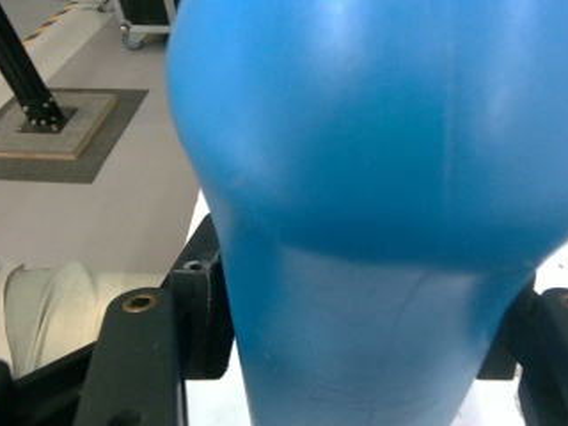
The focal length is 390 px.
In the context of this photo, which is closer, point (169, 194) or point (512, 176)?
point (512, 176)

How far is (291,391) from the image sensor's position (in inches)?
2.91

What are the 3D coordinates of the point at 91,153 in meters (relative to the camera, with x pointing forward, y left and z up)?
(1.432, 0.703, 0.218)

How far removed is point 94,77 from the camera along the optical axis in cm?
182.1

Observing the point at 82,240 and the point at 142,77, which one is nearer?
the point at 82,240

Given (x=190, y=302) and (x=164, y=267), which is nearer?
(x=190, y=302)

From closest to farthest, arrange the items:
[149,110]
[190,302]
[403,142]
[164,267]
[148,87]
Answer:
[403,142] < [190,302] < [164,267] < [149,110] < [148,87]

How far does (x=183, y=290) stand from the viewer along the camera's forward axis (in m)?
0.081

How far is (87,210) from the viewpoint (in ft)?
4.063

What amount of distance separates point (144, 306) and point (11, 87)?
1686 millimetres

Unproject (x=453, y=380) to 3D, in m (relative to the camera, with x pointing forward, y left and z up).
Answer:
(0.072, -0.032, -0.032)

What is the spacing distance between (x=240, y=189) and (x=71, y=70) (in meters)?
2.208

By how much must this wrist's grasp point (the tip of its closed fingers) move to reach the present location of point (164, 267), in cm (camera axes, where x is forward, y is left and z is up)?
(96.2, 34.1, -14.3)

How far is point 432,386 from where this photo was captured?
7.0 centimetres

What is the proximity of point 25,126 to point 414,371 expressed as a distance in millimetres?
1832

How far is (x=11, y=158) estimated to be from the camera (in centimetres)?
143.2

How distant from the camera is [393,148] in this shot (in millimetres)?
39

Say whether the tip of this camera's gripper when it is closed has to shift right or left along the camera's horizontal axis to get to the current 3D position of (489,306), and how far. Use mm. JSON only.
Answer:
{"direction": "right", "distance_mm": 17}

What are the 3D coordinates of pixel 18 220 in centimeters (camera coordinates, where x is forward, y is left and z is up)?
(122.1, 82.4, -2.5)

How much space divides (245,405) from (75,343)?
0.243m

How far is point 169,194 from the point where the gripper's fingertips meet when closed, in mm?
1220

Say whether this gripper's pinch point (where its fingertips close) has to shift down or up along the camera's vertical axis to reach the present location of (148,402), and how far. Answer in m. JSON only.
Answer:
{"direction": "down", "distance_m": 0.018}

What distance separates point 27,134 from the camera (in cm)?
150.4

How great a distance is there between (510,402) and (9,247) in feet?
4.330

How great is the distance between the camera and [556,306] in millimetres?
69

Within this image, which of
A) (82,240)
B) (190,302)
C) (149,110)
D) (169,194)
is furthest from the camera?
(149,110)

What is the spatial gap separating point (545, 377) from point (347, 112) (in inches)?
2.28
